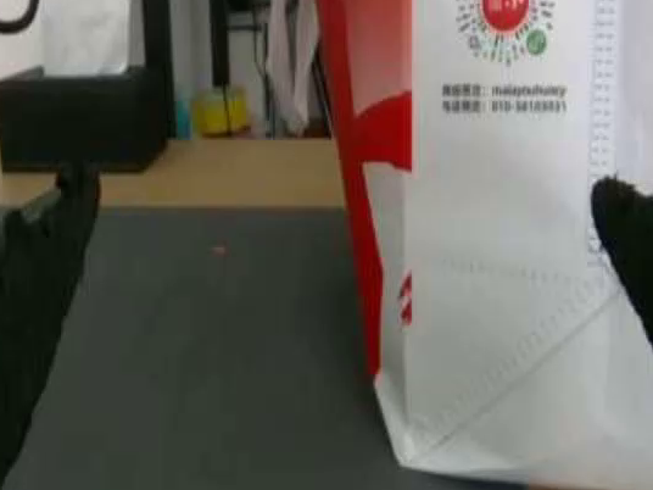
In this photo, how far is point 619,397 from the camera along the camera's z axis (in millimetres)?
310

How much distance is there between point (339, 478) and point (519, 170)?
16.6cm

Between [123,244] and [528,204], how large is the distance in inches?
17.02

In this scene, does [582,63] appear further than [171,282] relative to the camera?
No

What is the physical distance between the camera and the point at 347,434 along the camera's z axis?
0.38m

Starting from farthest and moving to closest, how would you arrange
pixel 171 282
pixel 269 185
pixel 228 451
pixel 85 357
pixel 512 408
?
pixel 269 185, pixel 171 282, pixel 85 357, pixel 228 451, pixel 512 408

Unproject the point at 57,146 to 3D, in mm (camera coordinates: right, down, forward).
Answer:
(-363, -99, 776)

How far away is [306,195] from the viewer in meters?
0.71

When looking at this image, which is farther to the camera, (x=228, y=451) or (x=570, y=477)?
(x=228, y=451)

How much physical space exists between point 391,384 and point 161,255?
31.4 cm

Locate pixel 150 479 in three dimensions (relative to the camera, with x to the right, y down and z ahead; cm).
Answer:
(-10.3, 10.2, 34.8)

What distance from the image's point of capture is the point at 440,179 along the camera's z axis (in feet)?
1.01

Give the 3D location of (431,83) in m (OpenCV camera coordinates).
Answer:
(0.053, -0.062, 0.300)

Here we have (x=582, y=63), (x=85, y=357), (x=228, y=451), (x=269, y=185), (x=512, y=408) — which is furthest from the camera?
(x=269, y=185)

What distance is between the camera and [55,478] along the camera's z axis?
34.6cm

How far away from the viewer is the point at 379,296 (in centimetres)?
34.9

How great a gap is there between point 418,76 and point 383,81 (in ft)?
0.07

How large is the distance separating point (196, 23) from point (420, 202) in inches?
38.59

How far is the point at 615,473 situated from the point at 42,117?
72.7 cm

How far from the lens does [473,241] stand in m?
0.31

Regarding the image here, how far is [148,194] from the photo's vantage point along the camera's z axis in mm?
723

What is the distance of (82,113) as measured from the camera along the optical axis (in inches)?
30.16

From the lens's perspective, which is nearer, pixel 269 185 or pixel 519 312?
pixel 519 312
